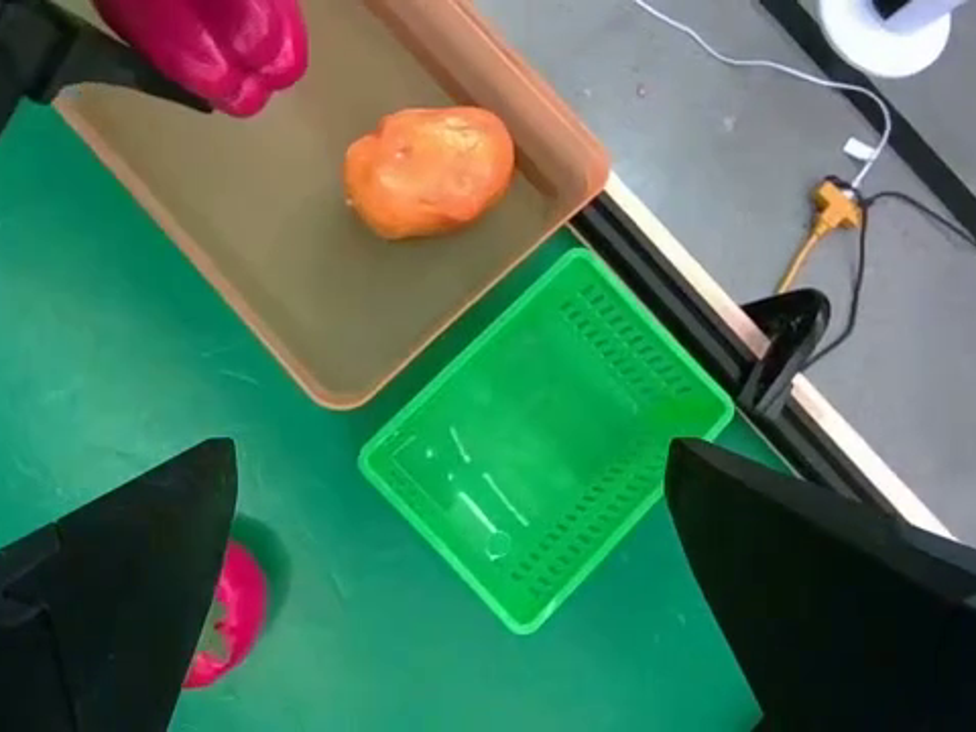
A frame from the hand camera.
Q: Vertical offset of the bright green bin at column 541, row 478 w.r.t. gripper axis, end-effector frame. Round it. Write numbers in words.
A: Down five inches
Q: In image terms, is the bright green bin at column 541, row 478 left of the end effector? Write 1 for yes and 0 for no.
A: 0
Q: Ignoring left-right and up-down, how far ahead of the fingers along the gripper's pointing direction is the bright green bin at column 541, row 478? Round it. Write numbers in words.
A: Nine inches
